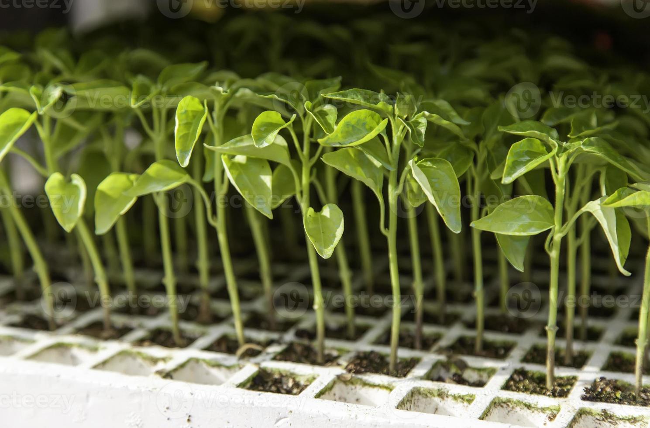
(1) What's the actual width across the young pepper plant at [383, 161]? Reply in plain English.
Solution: To fit around the young pepper plant at [383, 161], the fingers should spread 2.0 inches.
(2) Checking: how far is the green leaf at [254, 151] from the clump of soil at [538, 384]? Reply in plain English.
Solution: Taking depth into account, the green leaf at [254, 151] and the clump of soil at [538, 384] are 6.9 inches apart.
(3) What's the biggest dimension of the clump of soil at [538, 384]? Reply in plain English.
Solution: The real-world length of the clump of soil at [538, 384] comes to approximately 1.3 inches.
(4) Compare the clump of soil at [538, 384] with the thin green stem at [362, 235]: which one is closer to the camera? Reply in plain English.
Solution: In the comparison between the clump of soil at [538, 384] and the thin green stem at [362, 235], the closer to the camera is the clump of soil.
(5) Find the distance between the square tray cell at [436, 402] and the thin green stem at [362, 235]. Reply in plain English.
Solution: Taking depth into account, the square tray cell at [436, 402] and the thin green stem at [362, 235] are 5.2 inches apart.
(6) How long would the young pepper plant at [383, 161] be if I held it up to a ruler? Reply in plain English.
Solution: Lengthwise, the young pepper plant at [383, 161] comes in at around 4.9 inches.
